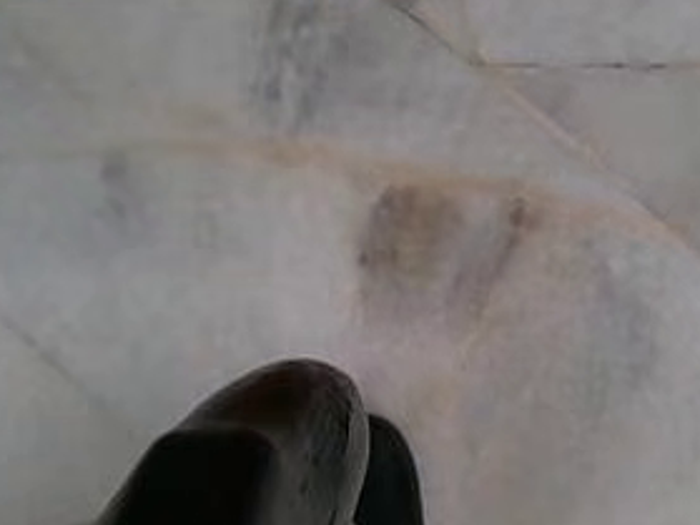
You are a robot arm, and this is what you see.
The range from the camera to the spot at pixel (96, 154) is sixty-eight centimetres.
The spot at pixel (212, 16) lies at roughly sixty-seven centimetres from the camera.
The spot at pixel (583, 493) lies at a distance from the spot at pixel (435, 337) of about thirteen centimetres.
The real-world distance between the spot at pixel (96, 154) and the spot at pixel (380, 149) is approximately eighteen centimetres.
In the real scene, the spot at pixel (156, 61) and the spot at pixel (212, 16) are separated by four centimetres, point to point.
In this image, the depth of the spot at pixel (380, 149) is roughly sixty-four centimetres.
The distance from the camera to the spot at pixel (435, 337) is sixty-three centimetres.
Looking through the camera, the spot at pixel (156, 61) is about sixty-seven centimetres away.
